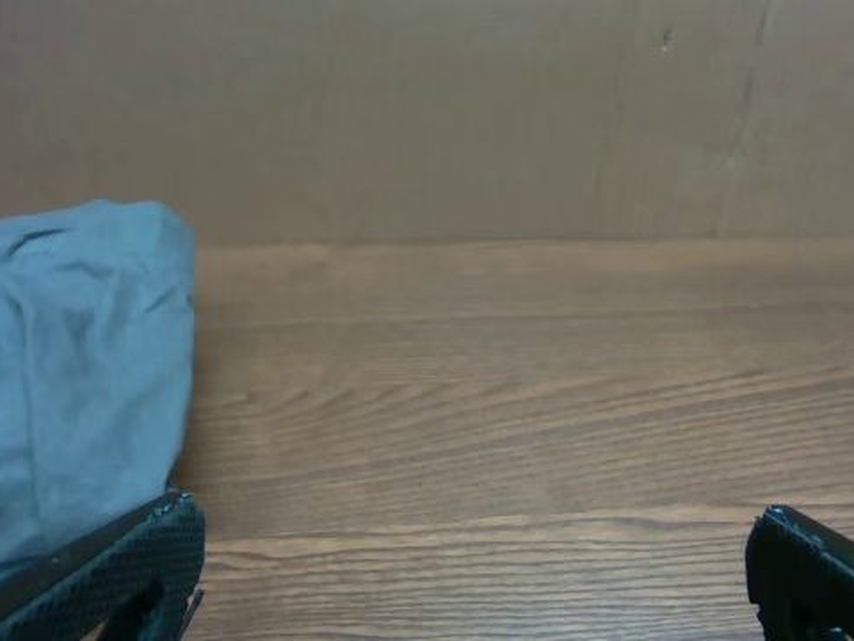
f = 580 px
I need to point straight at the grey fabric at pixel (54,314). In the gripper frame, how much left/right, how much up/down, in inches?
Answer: 7.9in to the left and 1.7in down.
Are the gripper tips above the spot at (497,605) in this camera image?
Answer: Yes.
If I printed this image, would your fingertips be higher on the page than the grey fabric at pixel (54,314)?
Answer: No.
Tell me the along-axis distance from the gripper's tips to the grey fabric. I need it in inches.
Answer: 6.8in.
